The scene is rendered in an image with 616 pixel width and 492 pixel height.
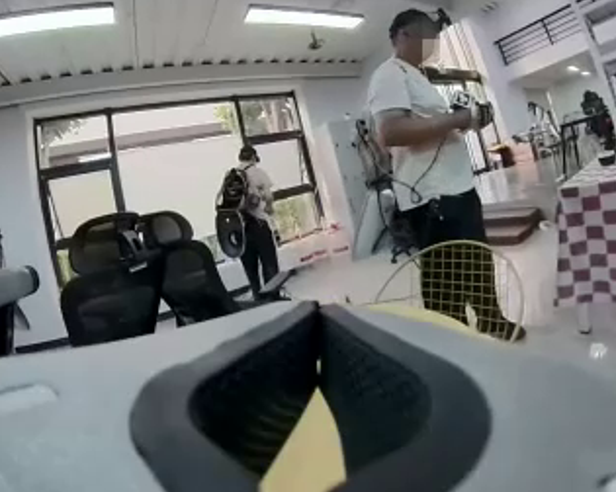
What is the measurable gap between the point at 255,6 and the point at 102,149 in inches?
110.00

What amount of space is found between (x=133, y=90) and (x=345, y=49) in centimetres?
310.7

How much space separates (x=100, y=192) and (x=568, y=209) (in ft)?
14.741

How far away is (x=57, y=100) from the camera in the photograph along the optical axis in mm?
2723

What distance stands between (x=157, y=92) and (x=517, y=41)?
7.905 metres

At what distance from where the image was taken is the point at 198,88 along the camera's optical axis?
11.314 feet

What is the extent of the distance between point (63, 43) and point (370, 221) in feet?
13.340

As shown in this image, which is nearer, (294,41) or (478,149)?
(294,41)

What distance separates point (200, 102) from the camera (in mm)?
3761

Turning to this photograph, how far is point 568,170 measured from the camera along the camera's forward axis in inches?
134.85

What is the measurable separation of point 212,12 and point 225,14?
0.155 metres

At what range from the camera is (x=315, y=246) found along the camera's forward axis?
13.486 ft

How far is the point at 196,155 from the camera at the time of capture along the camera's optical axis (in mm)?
3874

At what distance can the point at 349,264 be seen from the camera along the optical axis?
13.044 feet

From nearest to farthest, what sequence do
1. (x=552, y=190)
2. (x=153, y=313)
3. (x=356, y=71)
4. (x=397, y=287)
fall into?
(x=153, y=313) < (x=397, y=287) < (x=552, y=190) < (x=356, y=71)

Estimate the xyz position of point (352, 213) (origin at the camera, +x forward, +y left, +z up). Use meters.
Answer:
(4.006, -0.613, 0.426)

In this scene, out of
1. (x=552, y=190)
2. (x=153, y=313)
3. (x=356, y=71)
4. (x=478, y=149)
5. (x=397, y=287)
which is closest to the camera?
(x=153, y=313)

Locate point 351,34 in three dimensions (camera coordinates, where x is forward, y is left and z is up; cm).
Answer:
(328.3, -59.8, 283.5)

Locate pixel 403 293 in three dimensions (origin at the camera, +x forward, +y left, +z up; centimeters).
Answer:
(271.7, -86.7, -45.9)

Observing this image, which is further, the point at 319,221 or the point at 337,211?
the point at 319,221

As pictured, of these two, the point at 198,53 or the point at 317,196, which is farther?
the point at 317,196

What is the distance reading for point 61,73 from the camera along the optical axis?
243.5cm

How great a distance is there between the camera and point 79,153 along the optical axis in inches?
123.55
